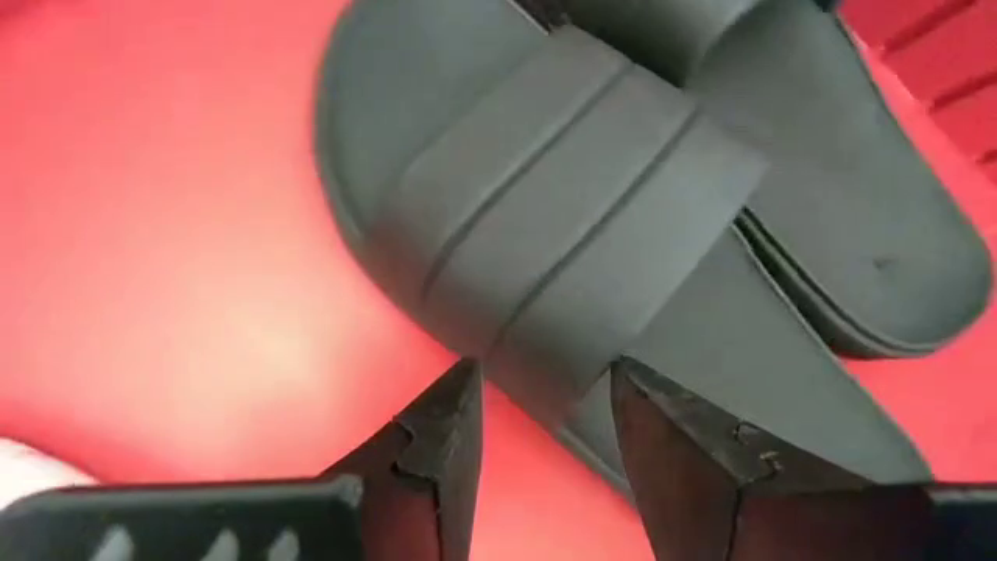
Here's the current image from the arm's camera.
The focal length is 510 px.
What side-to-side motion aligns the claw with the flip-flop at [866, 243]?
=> It comes to 13.0 cm right.
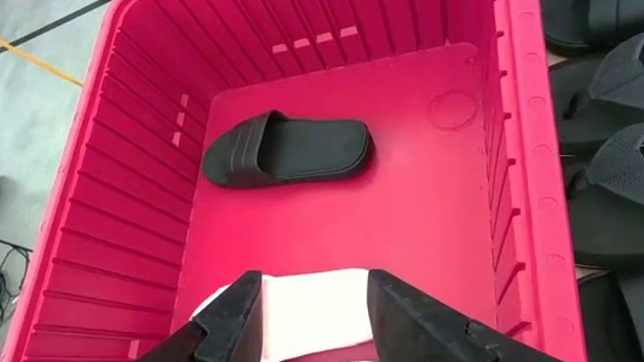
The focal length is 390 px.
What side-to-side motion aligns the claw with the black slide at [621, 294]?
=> It comes to 27.2 cm right.
